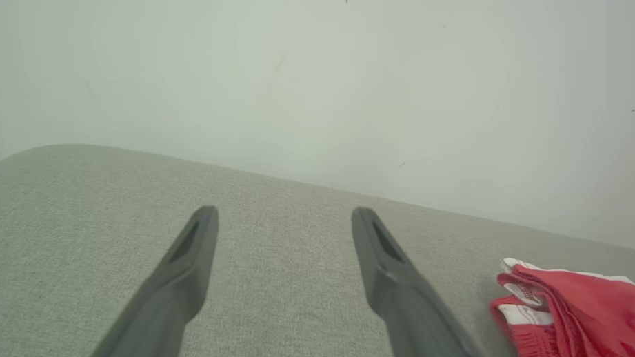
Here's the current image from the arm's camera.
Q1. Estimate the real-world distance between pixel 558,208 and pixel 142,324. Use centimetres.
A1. Straight line: 87.1 centimetres.

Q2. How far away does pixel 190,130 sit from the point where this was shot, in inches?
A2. It's 23.6 inches away.

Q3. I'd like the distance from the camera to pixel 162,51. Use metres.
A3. Approximately 0.545 metres.

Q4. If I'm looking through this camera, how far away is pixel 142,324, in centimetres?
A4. Roughly 6.0 centimetres.

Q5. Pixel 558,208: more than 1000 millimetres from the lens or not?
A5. no

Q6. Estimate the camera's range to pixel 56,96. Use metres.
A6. Approximately 0.546 metres.

